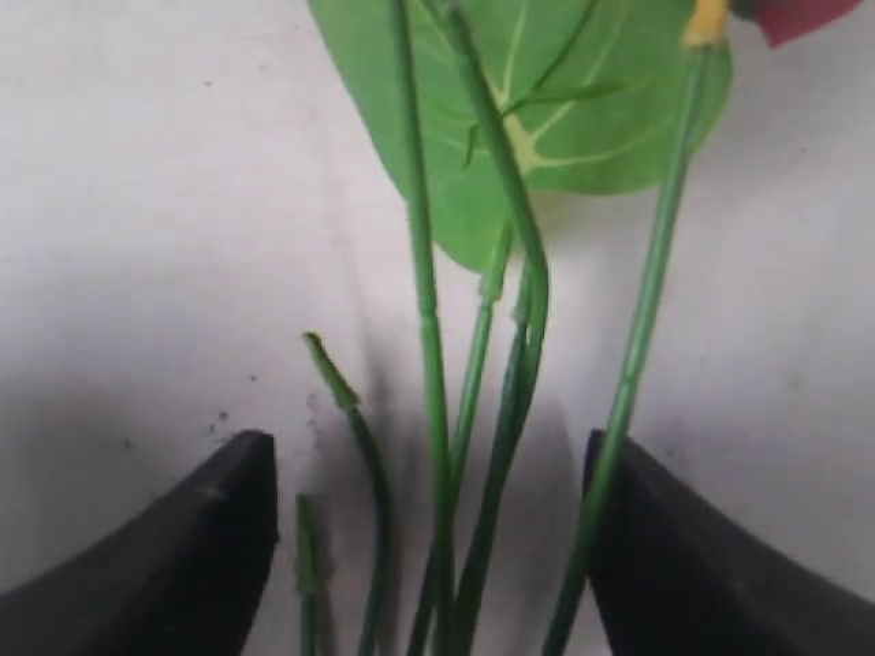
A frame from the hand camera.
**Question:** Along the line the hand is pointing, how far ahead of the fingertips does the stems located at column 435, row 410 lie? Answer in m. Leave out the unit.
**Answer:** 0.021

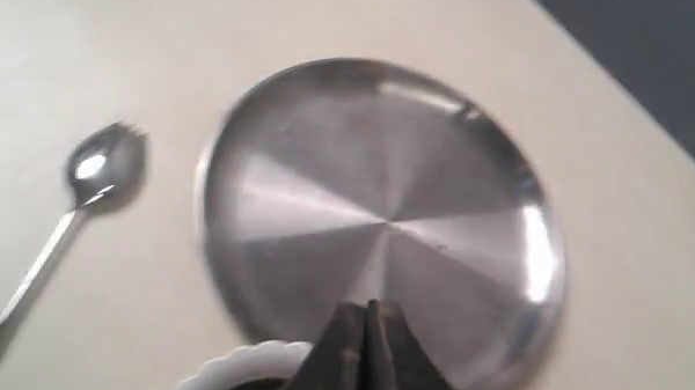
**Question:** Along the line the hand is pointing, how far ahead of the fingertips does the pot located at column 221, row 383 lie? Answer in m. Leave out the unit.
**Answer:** 0.119

